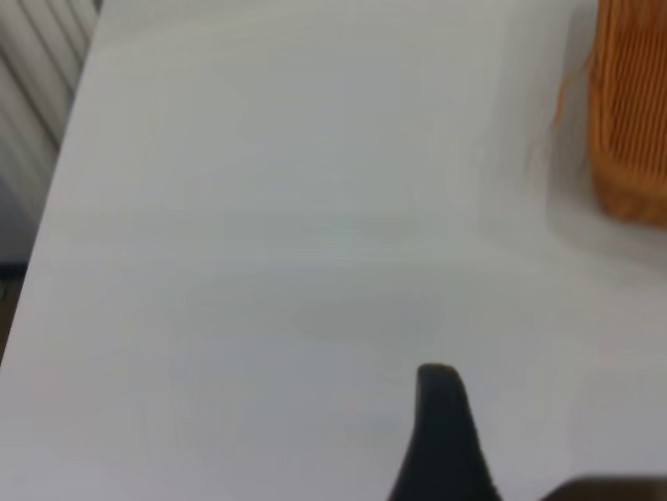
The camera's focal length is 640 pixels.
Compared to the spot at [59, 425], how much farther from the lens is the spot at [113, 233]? 8.3 cm
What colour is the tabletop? The tabletop is a pale greyish white.
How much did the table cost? Can't tell from the photo.
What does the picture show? A mostly bare, pale tabletop with part of a woven brown basket at the upper right and dark gripper parts at the bottom edge.
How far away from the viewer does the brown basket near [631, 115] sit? 60.3 cm
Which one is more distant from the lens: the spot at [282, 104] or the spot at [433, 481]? the spot at [282, 104]
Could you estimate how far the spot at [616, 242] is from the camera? 54.7 cm
